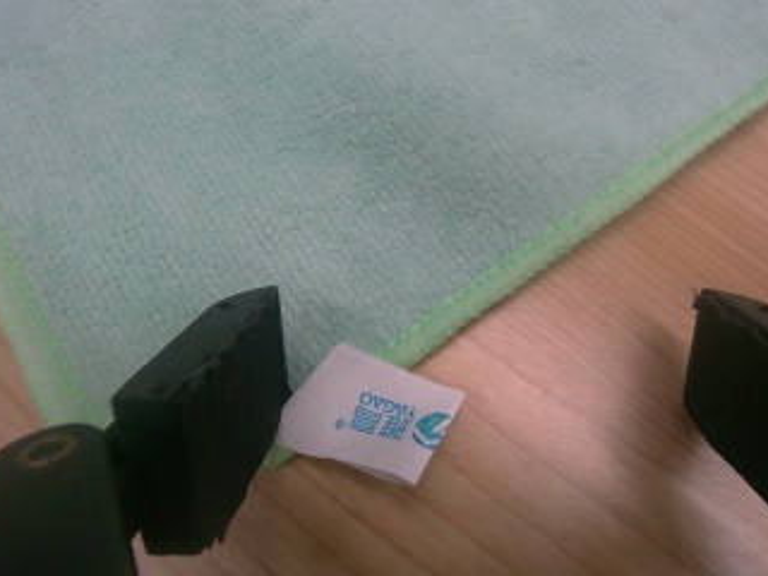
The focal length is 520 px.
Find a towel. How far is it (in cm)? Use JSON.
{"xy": [366, 152], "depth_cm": 12.2}
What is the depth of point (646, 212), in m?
0.12
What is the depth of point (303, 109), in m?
0.13
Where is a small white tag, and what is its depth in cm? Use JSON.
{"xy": [368, 414], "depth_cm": 10.0}
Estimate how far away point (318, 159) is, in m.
0.12
